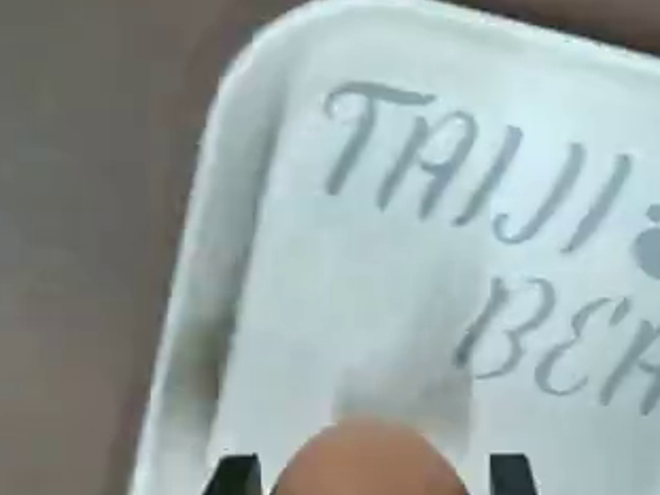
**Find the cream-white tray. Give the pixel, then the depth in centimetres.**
(x=446, y=219), 17.0 centimetres

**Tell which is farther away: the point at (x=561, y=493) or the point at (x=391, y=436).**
the point at (x=561, y=493)

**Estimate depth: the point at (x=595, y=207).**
16.4 centimetres

